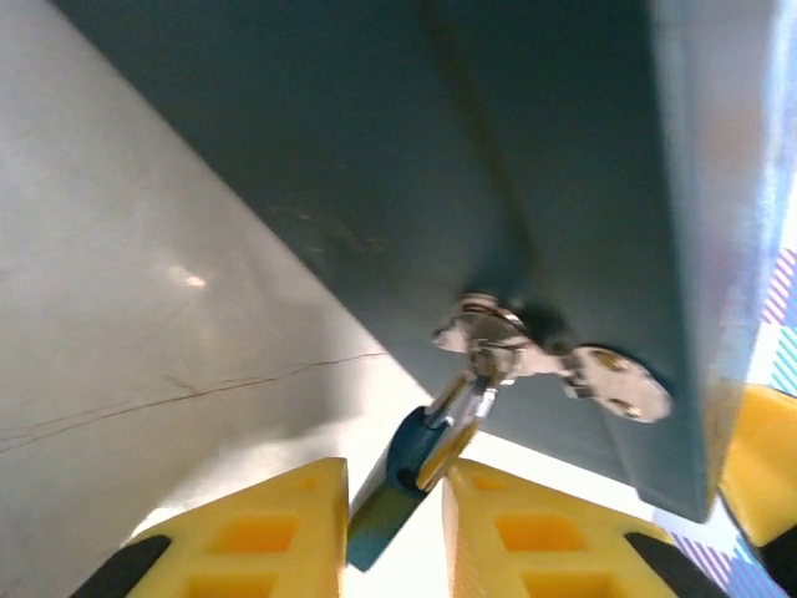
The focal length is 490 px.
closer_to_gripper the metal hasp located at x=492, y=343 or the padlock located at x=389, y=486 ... padlock
